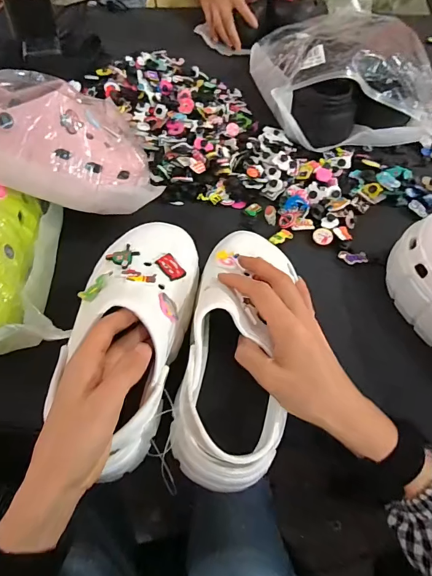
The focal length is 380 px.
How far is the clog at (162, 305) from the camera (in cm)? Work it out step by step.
Opposite edges: (180, 228), (100, 481)
Actual size ≈ 24.3 cm
Size in pixels = √((180 - 100)² + (481 - 228)²) = 265 px
Distance from the camera = focal length × actual size / size in pixels = 380 × 24.3 / 265 = 34.8 cm
